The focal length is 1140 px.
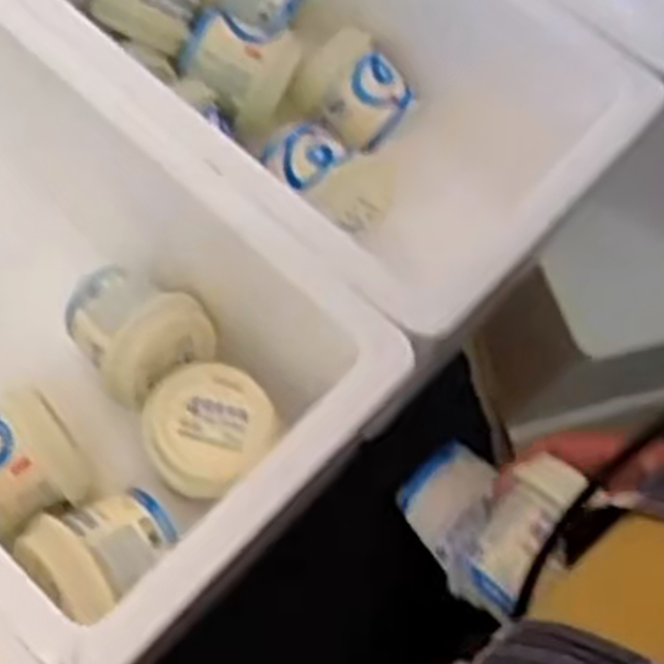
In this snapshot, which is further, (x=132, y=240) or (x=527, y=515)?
(x=132, y=240)

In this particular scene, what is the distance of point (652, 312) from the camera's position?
86.9cm

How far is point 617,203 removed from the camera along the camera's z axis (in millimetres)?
858

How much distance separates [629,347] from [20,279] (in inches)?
17.74

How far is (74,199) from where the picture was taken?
0.634 metres

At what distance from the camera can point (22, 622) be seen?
0.467m

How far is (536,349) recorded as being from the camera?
866mm

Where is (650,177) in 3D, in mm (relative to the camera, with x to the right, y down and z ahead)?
(227, -114, 859)

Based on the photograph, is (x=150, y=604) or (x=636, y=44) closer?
(x=150, y=604)

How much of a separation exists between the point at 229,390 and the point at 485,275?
0.145 meters

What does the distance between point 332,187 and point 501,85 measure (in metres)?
0.116

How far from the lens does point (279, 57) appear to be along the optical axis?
0.710 meters

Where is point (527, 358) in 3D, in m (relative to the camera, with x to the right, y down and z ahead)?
(0.140, 0.018, 0.865)

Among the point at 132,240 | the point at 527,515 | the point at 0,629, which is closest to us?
the point at 0,629

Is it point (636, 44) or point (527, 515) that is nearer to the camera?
point (527, 515)

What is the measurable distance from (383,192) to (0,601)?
0.344 meters

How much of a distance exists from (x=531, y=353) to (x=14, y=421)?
0.419 meters

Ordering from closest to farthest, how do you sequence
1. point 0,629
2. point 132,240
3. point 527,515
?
point 0,629
point 527,515
point 132,240

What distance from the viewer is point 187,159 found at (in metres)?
0.572

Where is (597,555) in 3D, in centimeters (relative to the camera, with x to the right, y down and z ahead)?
(8.4, 7.1, 39.0)

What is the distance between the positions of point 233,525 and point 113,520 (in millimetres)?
98

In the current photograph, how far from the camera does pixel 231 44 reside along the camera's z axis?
70.1 centimetres

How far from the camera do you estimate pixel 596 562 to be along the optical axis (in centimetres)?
38.9
